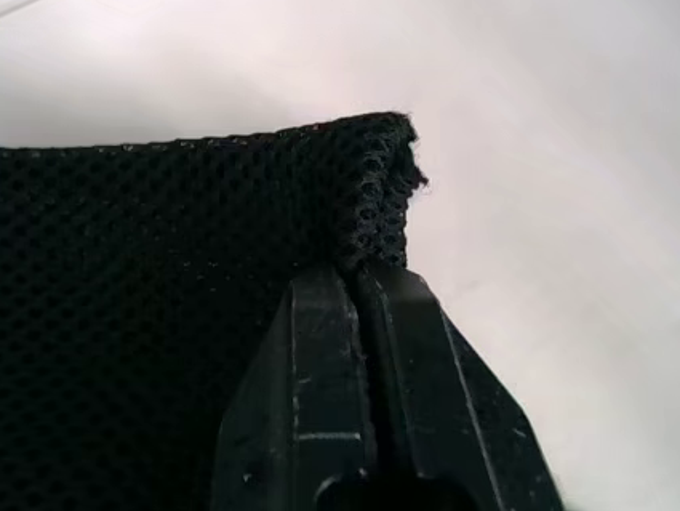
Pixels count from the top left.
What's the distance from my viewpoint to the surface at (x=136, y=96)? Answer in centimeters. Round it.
Roughly 16 centimeters from the viewpoint.
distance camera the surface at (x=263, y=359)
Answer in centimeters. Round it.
Estimated at 7 centimeters.
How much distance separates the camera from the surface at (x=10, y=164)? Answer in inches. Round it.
The depth is 5 inches.
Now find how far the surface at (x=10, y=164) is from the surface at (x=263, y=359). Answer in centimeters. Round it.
The distance is about 8 centimeters.
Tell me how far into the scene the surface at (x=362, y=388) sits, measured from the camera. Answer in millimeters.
The surface at (x=362, y=388) sits about 64 millimeters away.
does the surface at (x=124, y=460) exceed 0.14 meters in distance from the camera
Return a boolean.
false
